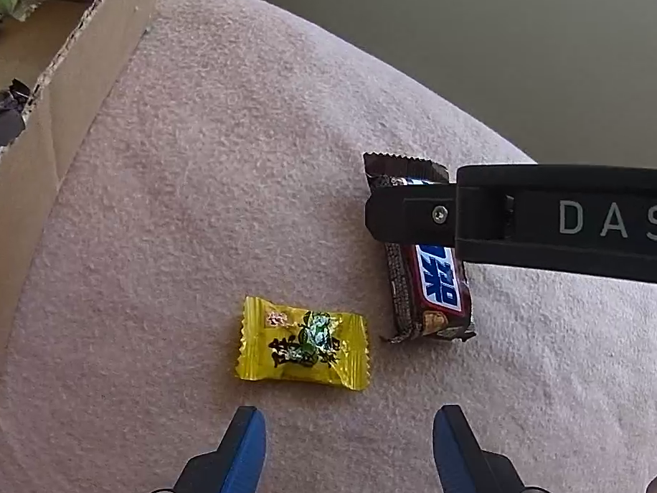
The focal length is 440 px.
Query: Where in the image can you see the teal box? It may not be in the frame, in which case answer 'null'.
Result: null
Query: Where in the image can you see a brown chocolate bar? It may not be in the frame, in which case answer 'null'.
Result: (427,293)
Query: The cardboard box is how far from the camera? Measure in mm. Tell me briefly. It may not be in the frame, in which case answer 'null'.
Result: Looks like 88 mm.
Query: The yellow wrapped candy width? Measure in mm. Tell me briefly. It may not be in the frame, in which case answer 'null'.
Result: Approximately 24 mm.
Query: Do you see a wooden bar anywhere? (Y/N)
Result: N
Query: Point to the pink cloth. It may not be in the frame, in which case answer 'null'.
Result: (289,150)
